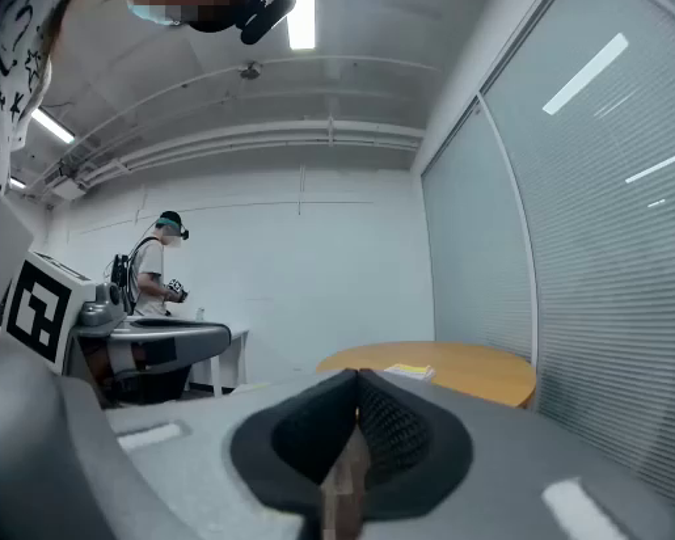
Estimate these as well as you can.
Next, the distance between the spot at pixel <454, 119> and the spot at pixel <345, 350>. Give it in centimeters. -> approx. 199.3 centimeters
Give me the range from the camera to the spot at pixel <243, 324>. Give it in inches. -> approx. 80.6 inches
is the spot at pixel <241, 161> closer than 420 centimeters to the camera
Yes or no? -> yes
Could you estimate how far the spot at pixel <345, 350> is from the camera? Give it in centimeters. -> approx. 117.7 centimeters
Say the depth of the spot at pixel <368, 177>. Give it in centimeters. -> approx. 236.0 centimeters
